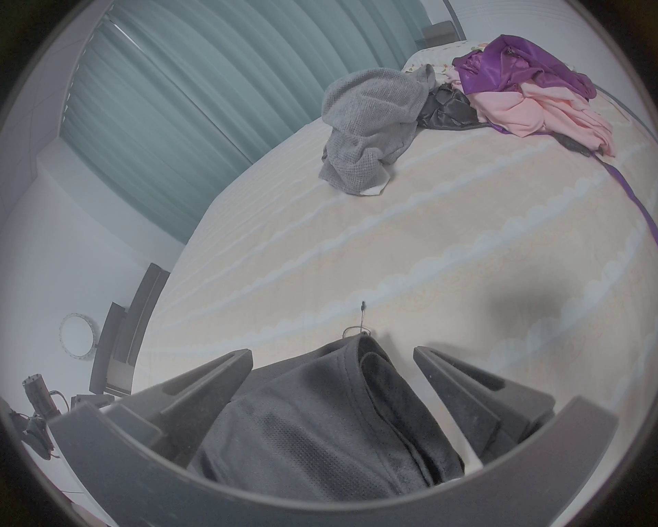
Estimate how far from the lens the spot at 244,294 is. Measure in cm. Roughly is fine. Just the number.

24

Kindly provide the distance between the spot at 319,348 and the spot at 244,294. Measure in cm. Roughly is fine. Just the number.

16

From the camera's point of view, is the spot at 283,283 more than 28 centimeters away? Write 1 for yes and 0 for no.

0

